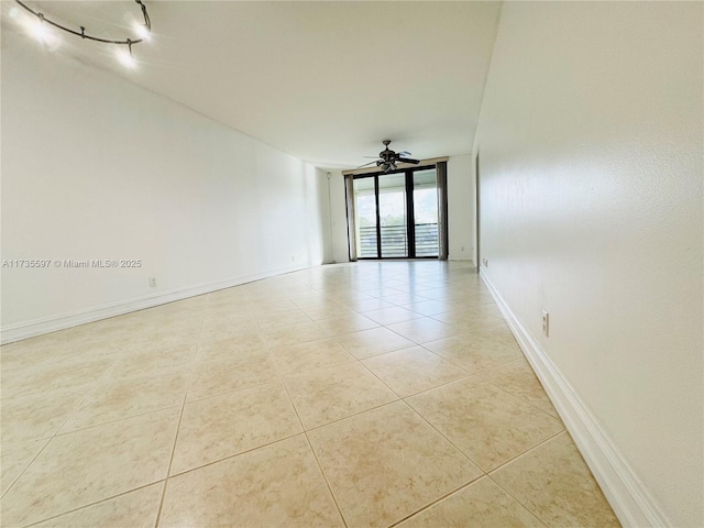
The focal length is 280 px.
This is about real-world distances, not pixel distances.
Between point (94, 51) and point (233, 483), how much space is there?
152 inches

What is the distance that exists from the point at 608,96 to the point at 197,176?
14.4 ft

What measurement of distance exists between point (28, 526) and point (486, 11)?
3.73 meters

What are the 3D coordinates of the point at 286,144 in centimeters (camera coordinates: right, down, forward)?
(-129, -236, 552)

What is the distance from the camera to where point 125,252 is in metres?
3.09

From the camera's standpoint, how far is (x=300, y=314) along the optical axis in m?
2.76

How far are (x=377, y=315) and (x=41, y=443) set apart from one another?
210cm

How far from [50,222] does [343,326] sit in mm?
2826

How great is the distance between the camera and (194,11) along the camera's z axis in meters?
2.18

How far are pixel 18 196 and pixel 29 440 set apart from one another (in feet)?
7.70

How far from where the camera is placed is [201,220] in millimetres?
4023

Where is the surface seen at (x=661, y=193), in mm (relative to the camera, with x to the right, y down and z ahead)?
(649, -149, 585)

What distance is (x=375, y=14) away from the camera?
89.6 inches

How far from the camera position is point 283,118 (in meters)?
4.25

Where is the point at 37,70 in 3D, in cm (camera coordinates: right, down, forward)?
(-279, -171, 248)

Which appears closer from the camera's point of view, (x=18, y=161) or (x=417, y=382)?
(x=417, y=382)

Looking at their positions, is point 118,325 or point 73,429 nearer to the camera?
point 73,429

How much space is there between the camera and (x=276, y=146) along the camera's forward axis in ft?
18.5

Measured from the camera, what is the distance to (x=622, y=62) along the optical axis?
712 millimetres

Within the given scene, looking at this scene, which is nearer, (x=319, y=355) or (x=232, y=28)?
(x=319, y=355)

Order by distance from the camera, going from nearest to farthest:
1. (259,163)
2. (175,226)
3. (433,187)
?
(175,226) < (259,163) < (433,187)

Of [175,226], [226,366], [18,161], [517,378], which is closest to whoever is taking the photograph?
[517,378]

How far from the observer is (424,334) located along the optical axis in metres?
2.01
